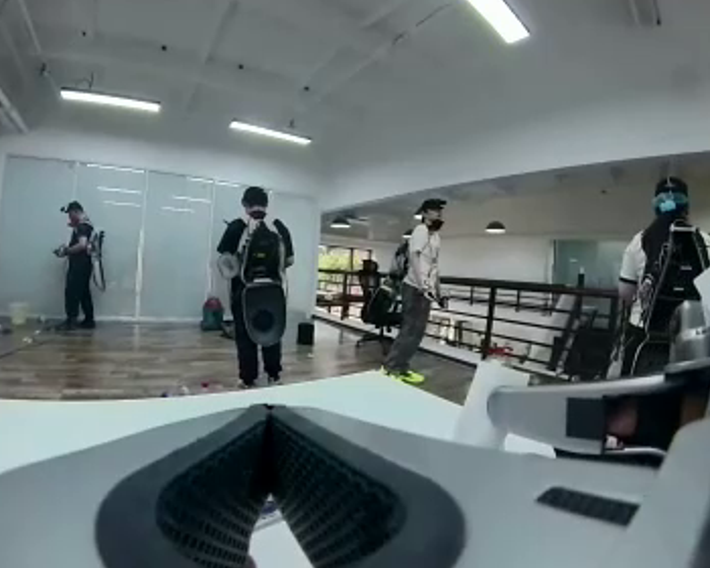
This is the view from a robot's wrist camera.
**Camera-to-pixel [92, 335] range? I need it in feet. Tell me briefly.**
Roughly 8.3 ft.

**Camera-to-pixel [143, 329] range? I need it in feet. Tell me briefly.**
Roughly 10.5 ft.

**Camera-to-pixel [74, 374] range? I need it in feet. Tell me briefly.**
Roughly 5.4 ft.

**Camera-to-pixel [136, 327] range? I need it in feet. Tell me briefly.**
Roughly 10.5 ft.

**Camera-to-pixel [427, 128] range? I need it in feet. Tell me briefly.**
Roughly 12.3 ft.

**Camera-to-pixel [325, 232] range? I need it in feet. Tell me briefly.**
Roughly 18.4 ft.

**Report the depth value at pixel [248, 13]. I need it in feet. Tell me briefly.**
Somewhere near 7.6 ft.

